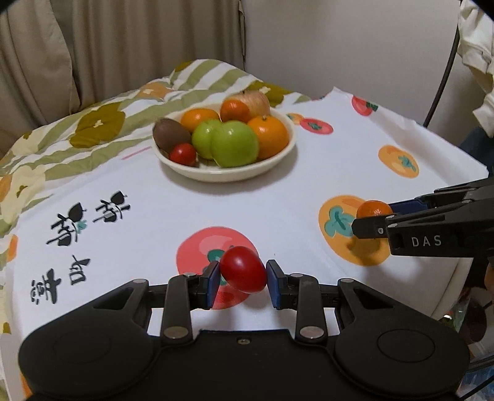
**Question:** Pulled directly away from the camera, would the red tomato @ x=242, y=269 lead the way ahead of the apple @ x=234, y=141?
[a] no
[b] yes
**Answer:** a

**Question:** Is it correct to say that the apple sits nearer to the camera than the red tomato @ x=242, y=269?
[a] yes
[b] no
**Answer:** b

